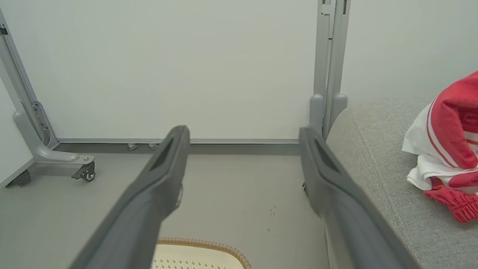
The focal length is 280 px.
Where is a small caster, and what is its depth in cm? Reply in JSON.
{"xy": [85, 172], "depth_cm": 90.2}
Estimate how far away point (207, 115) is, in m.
0.916
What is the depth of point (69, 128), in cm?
101.5
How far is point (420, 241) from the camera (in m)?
0.267
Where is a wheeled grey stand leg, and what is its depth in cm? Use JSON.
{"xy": [45, 155], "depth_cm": 91.5}
